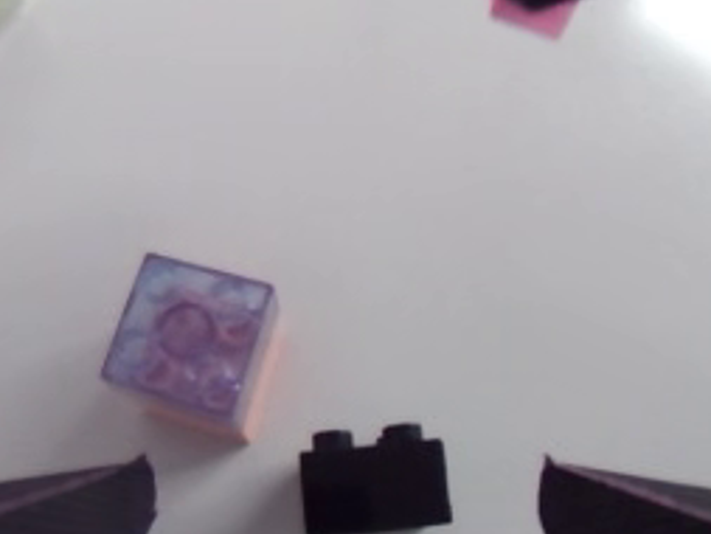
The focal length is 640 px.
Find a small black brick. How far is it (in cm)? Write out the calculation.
Pixel: (377, 484)
Opposite edges: (302, 487), (445, 472)
Apparent size = sqrt((445 - 302)^2 + (487 - 472)^2) = 144 px
True size ≈ 3.1 cm
Distance = focal length * true size / apparent size = 640 * 3.1 / 144 = 13.8 cm
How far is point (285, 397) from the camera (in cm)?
17.0
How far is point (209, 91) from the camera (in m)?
0.20
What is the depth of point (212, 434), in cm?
16.5
